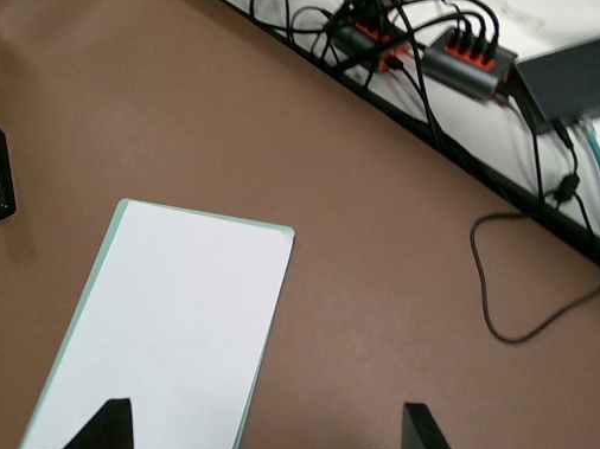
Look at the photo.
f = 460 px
(1) When you look at this photo, can you tell me which of the two, pixel [352, 374] or pixel [466, 168], is positioned farther away from the camera that took it? Reply in plain English.
Solution: Pixel [466, 168], I'd say.
(2) Tell me the distance from the viewpoint to pixel [10, 286]. [m] Reply in plain English.
Solution: Depth: 0.532 m.
(3) In three-dimensional space, how far apart are pixel [10, 286] and pixel [200, 411], in m? Reply in plain English.
Solution: Close to 0.283 m.
(4) How far off is pixel [399, 260] from whoever took this picture, in m? Reply in plain English.
Solution: Its depth is about 0.472 m.
(5) How far would I have to move to get from pixel [399, 260] to pixel [468, 346] in a straight line, in m? Reply in plain English.
Solution: Best guess: 0.107 m.
(6) distance from camera to pixel [200, 411], in m? Reply in plain English.
Solution: About 0.441 m.
(7) the camera and pixel [142, 288] less than 1 m apart? Return a boolean.
Solution: True
(8) Camera distance of pixel [468, 346], in m? Reply in plain English.
Solution: Somewhere near 0.427 m.
